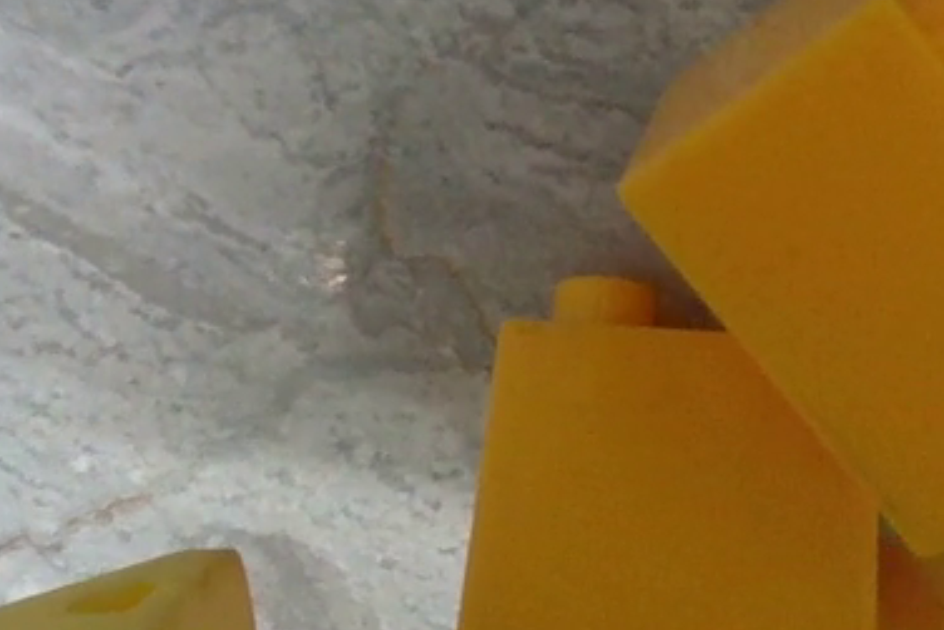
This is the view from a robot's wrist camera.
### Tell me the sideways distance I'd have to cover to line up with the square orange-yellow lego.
I'd say 0.8 centimeters to the right.

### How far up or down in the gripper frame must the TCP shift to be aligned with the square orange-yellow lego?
A correction of 1.8 centimeters up.

